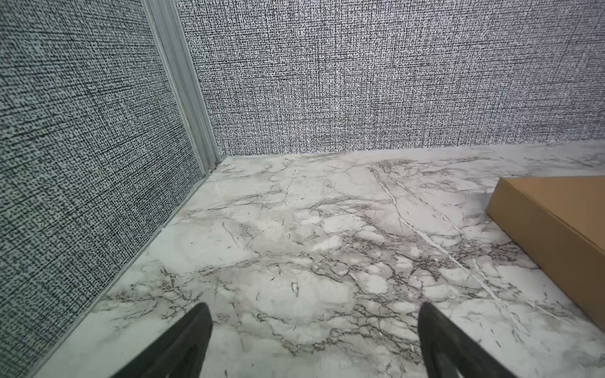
the paper box at x=556, y=226 horizontal side vs hand = right
the paper box at x=556, y=226 distance along gripper axis (metres) = 0.103
